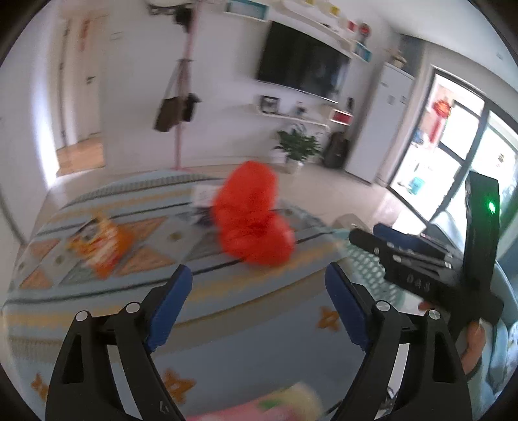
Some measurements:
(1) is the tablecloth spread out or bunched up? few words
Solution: spread out over the table
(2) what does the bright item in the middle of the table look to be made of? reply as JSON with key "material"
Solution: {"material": "plastic"}
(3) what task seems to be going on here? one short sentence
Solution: A gripper seems to be about to pick up packets from a table.
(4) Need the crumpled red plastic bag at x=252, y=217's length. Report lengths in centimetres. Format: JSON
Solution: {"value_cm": 13.7}
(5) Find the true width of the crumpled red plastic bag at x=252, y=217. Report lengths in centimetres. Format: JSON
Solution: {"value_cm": 8.0}
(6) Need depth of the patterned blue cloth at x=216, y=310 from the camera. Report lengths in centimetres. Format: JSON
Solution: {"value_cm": 20.1}
